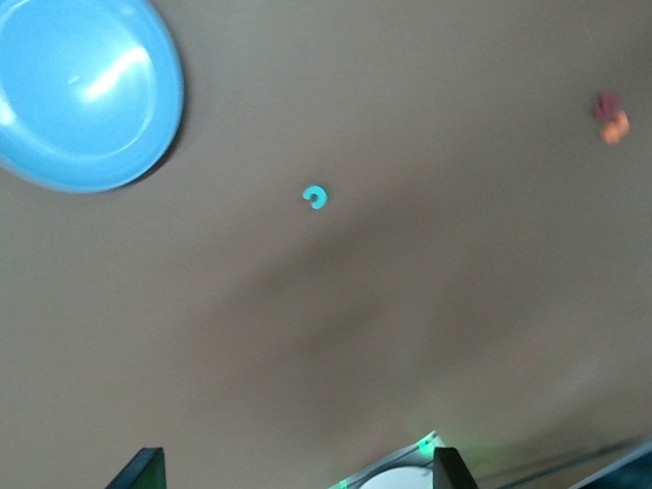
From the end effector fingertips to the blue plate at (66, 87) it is 0.422 m.
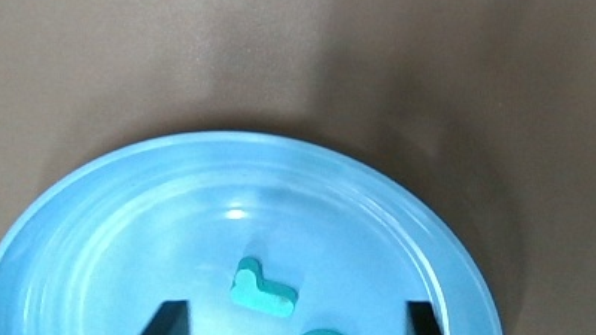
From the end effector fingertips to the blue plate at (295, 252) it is 0.053 m.
